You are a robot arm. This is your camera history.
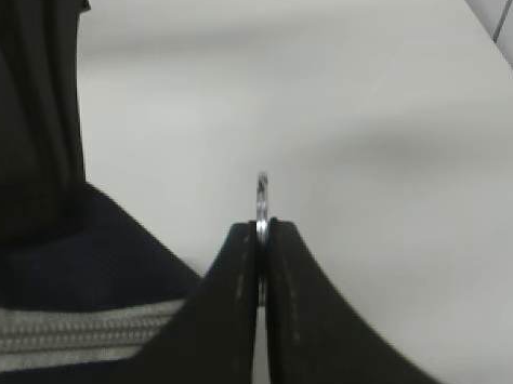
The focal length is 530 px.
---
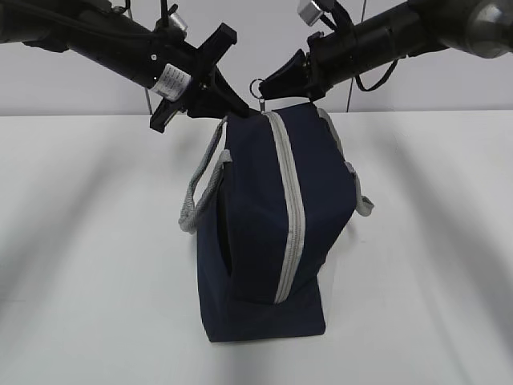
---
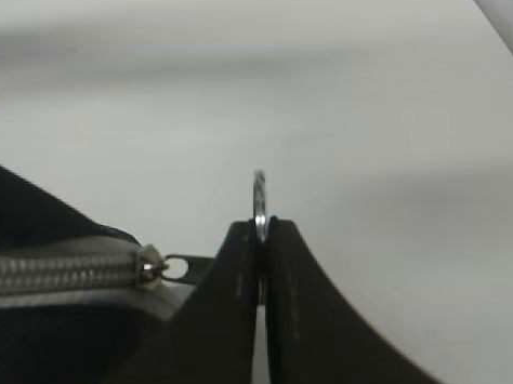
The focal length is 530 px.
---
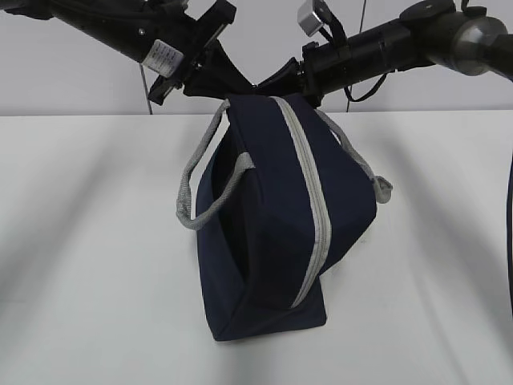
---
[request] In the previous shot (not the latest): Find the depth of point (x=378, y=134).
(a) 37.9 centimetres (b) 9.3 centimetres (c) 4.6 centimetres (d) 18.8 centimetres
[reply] a
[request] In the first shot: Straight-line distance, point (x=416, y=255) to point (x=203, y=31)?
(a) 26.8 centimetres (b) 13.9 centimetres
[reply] a
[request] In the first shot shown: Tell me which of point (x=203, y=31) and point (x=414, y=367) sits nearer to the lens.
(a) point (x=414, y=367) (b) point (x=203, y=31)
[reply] a
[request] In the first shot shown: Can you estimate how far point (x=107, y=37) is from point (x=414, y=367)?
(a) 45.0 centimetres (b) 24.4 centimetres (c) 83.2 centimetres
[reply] a
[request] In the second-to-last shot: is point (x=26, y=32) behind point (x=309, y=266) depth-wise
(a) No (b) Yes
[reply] b
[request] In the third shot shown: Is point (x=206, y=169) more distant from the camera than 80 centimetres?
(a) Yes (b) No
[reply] b
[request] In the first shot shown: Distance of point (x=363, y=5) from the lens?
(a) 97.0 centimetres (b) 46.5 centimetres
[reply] b
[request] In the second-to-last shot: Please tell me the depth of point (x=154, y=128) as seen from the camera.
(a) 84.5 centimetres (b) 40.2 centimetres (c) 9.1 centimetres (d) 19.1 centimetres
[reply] b
